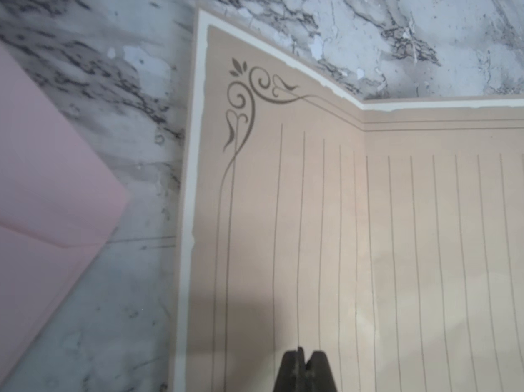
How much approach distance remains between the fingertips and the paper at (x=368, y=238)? The paper at (x=368, y=238) is 5.9 cm ahead.
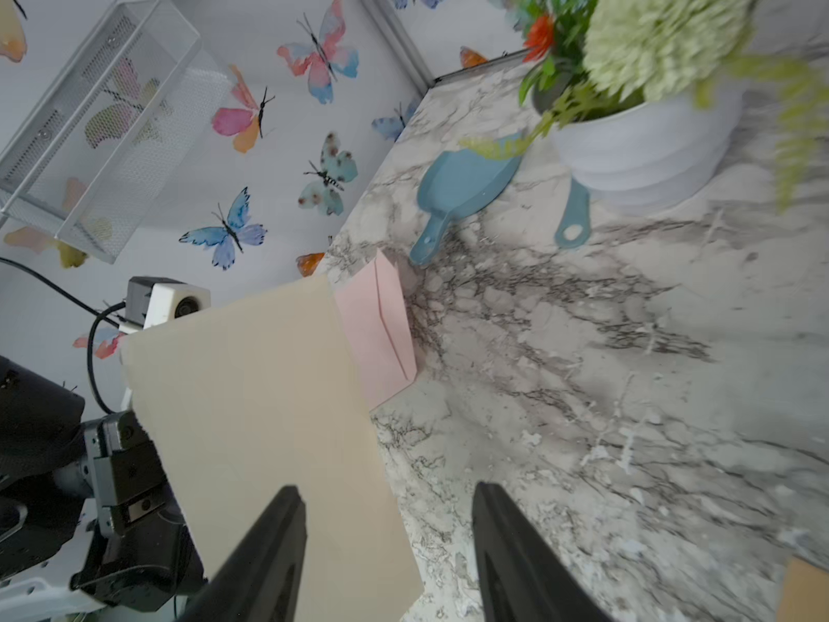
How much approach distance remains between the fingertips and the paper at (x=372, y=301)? The paper at (x=372, y=301) is 37.8 cm ahead.
